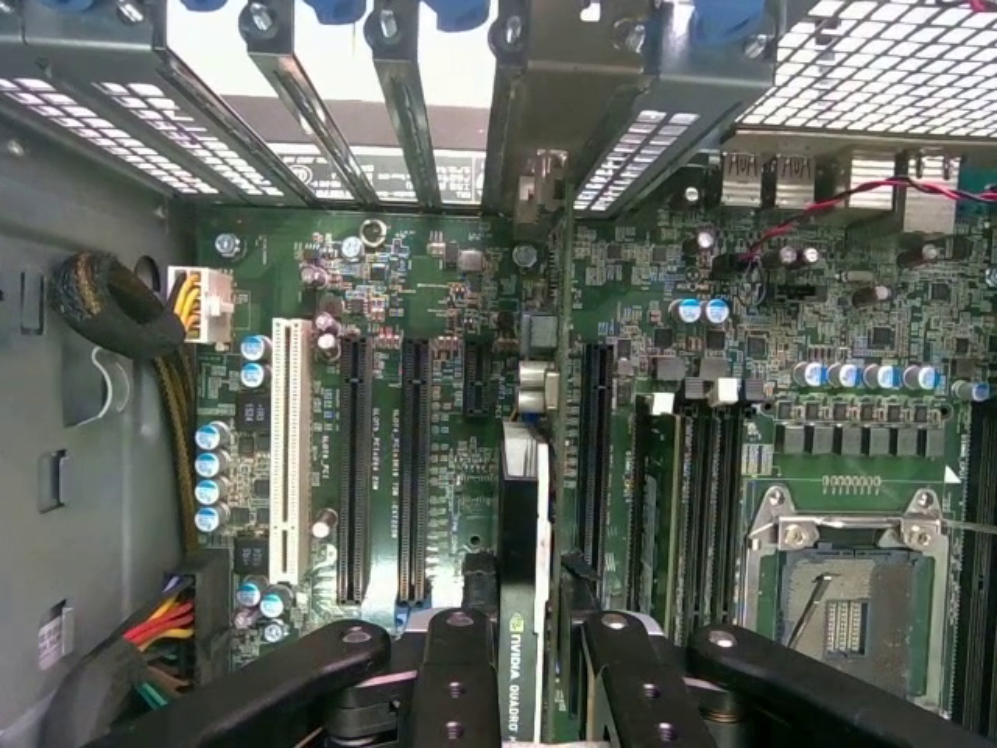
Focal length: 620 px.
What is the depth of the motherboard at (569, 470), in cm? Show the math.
True size ≈ 27.0 cm
Endpoints: (198, 470), (966, 470)
Apparent size = 966 - 198 = 768 px
Depth = focal length * true size / apparent size = 620 * 27.0 / 768 = 21.8 cm
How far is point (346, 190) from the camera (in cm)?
18.8
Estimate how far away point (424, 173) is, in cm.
16.8
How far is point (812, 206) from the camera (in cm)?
18.2
